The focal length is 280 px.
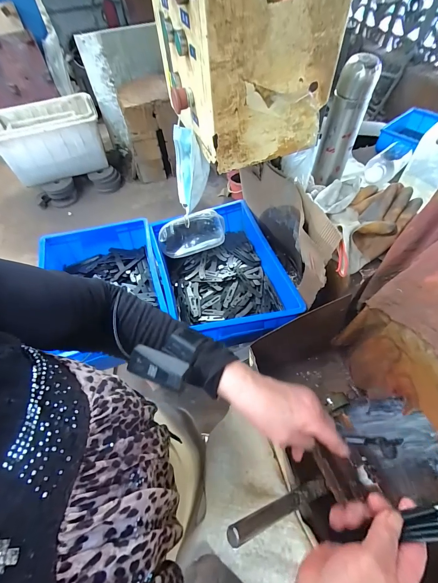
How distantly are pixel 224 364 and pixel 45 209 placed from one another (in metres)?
2.407

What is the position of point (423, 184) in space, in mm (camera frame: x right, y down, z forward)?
(473, -248, 644)

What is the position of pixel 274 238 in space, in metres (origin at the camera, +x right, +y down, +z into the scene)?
(0.158, -0.150, 0.788)

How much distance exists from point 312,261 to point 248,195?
11.83 inches

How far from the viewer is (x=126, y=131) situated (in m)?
2.015

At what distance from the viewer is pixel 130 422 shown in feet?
0.785

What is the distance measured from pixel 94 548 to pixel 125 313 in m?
0.214

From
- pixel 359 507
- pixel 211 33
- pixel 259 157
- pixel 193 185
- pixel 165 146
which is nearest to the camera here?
pixel 359 507

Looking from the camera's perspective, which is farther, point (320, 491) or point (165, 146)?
point (165, 146)

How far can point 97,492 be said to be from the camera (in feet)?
0.645

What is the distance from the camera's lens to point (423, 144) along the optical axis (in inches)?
23.15

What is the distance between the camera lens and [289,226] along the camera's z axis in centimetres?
68.5

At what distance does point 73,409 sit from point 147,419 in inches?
2.66

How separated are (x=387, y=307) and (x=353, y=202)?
23.4 centimetres

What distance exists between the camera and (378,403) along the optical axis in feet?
1.684

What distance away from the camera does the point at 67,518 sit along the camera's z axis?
18.2 centimetres

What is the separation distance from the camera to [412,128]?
2.755ft

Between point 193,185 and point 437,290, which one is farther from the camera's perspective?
point 193,185

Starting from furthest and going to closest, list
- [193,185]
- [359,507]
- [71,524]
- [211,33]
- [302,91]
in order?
[193,185]
[302,91]
[211,33]
[359,507]
[71,524]

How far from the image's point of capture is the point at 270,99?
412 mm

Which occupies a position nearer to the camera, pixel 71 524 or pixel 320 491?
pixel 71 524

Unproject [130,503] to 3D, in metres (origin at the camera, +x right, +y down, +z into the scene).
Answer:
(-0.065, 0.154, 0.203)

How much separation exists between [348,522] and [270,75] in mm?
559
